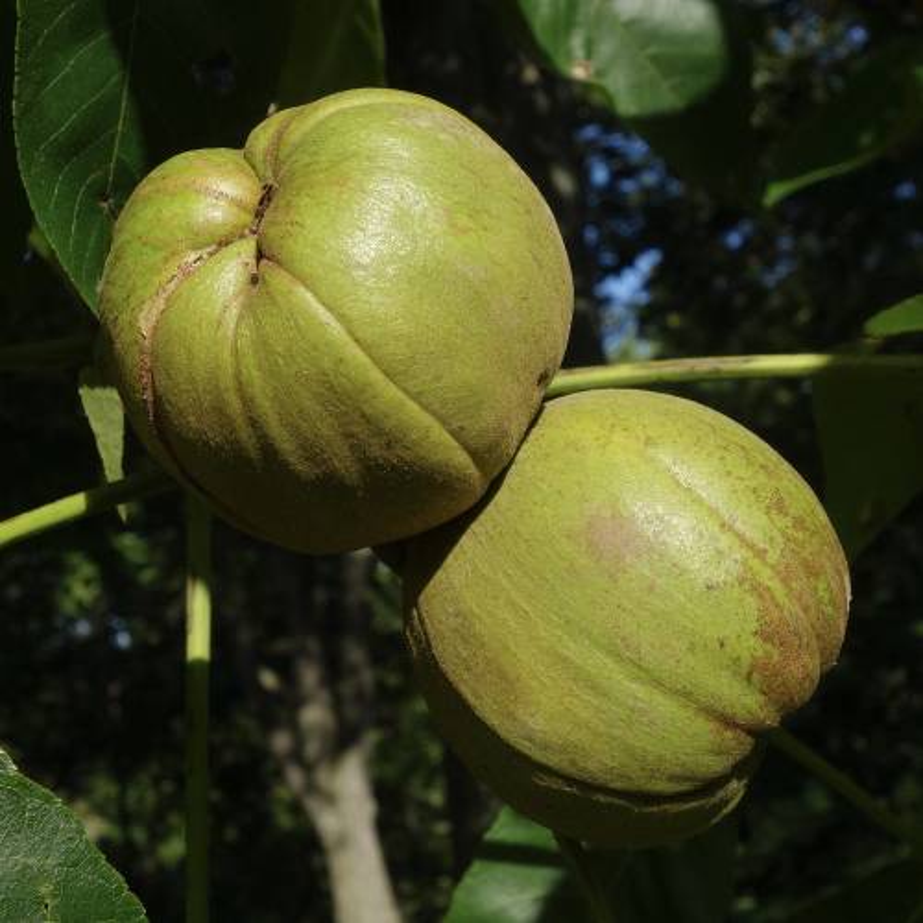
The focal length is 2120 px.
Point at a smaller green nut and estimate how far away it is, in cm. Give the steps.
Location: (338, 318)
Endpoints: (131, 421), (549, 211)
Size in pixels = √((549 − 131)² + (421 − 211)²) = 468 px
Physical size ≈ 4.3 cm
Depth = focal length × physical size / size in pixels = 2120 × 4.3 / 468 = 19.5 cm
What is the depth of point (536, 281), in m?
0.202
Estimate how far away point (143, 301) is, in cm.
19.5
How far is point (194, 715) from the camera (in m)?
0.220
